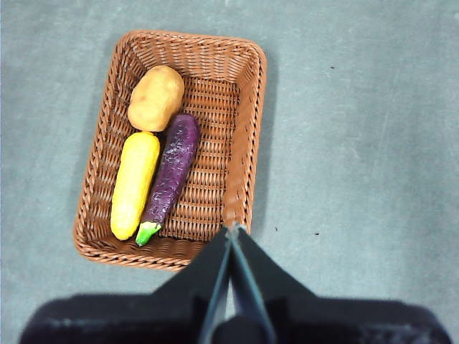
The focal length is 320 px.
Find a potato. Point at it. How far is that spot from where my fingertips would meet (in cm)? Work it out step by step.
Where the fingertips would meet: pixel (237, 248), depth ≈ 12.3 cm
Potato: pixel (155, 97), depth ≈ 39.5 cm
Ahead = object depth − fingertip depth = 39.5 − 12.3 = 27.2 cm
Right of the fingertips ≈ -9.8 cm
Down from the fingertips ≈ -11.9 cm
Straight-line distance = √(ahead² + right² + down²) = √(27.2² + (-9.8)² + (-11.9)²) = 31.3 cm
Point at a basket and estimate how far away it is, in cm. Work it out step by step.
Position in the image: (244, 137)
Opposite edges: (158, 268), (182, 33)
Size in the image = √((182 − 158)² + (268 − 33)²) = 236 px
Real size ≈ 29.1 cm
Distance = focal length × real size / size in the image = 320 × 29.1 / 236 = 39.5 cm
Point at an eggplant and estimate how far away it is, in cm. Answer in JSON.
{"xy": [171, 168], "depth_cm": 39.0}
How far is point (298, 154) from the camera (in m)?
0.45
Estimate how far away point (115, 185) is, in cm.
40.1
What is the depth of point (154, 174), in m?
0.41
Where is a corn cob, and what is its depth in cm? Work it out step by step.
Position in the image: (135, 185)
Opposite edges: (122, 240), (145, 131)
Size in the image = √((145 − 122)² + (240 − 131)²) = 111 px
Real size ≈ 13.2 cm
Distance = focal length × real size / size in the image = 320 × 13.2 / 111 = 38.1 cm
